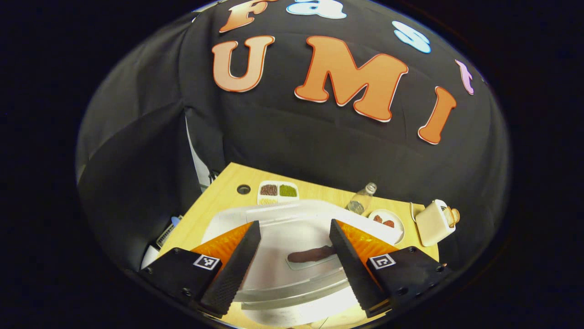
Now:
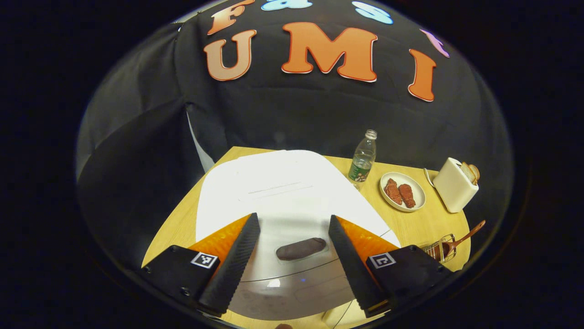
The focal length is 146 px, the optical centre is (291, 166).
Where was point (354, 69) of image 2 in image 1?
[371, 106]
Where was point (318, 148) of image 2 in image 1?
[313, 177]
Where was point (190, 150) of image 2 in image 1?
[186, 155]
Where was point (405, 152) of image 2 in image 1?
[396, 187]
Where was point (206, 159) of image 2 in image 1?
[201, 167]
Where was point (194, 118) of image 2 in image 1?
[192, 123]
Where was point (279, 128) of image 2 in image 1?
[280, 151]
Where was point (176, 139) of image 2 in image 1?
[171, 144]
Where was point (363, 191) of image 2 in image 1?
hidden
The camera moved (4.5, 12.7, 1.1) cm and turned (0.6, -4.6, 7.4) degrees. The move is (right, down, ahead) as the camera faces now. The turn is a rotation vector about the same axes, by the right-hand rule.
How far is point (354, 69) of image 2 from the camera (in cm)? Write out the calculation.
Match in image 1: (371, 106)
Lens distortion: too large to triangulate
Estimated depth ~ 36.8 cm
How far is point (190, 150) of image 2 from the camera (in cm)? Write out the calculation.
Match in image 1: (186, 155)
Lens distortion: too large to triangulate
Estimated depth ~ 76.2 cm
